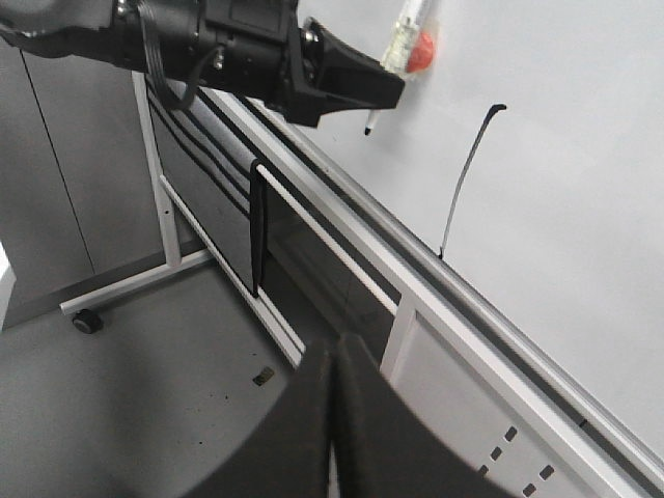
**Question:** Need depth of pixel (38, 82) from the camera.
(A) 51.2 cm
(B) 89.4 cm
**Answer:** (B)

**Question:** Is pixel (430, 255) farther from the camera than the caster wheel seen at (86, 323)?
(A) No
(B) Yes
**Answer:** (A)

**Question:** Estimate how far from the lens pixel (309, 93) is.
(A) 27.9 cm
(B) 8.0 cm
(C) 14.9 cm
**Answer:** (A)

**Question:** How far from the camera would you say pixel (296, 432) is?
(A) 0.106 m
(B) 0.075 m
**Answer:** (B)

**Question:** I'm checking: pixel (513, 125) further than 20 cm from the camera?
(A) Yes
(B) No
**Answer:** (A)

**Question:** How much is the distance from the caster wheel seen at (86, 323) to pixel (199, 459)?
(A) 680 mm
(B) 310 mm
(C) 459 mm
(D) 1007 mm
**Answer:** (C)

